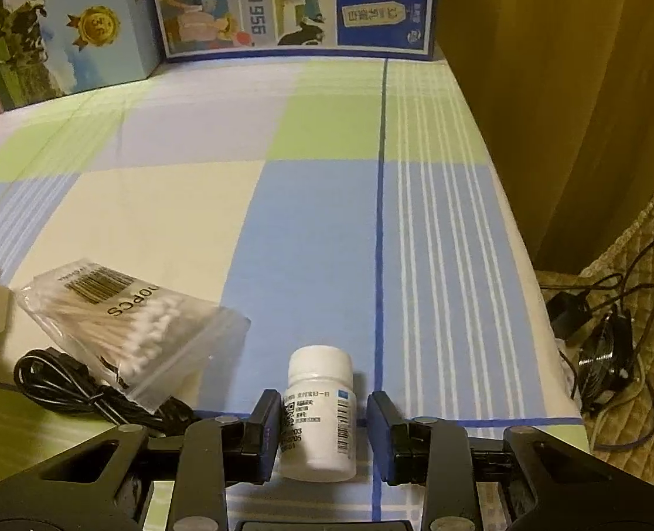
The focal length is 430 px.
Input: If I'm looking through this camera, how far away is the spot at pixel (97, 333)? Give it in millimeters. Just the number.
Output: 162
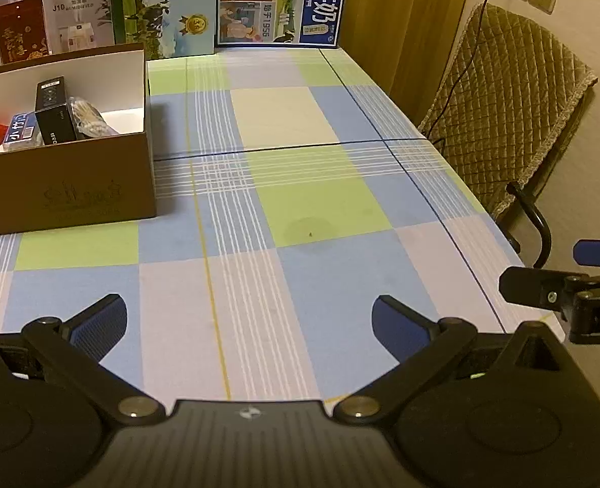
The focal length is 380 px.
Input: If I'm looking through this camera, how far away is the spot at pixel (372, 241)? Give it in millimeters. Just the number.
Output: 439
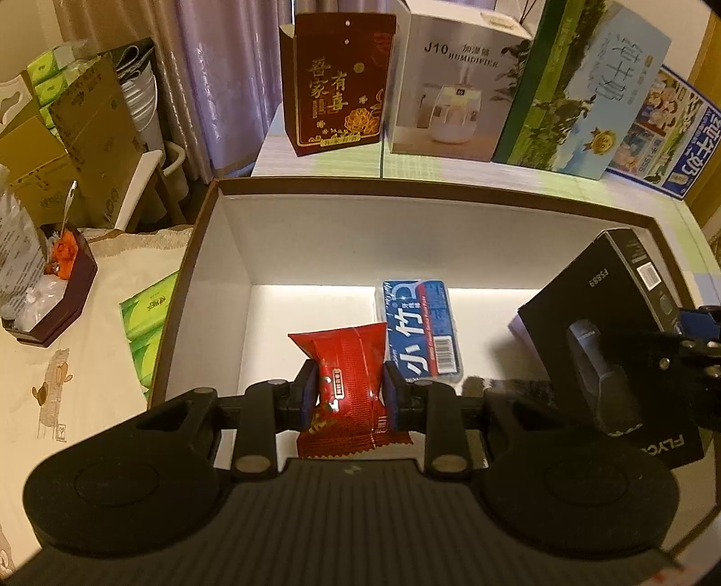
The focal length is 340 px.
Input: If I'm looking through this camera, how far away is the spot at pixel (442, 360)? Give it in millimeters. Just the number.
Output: 222
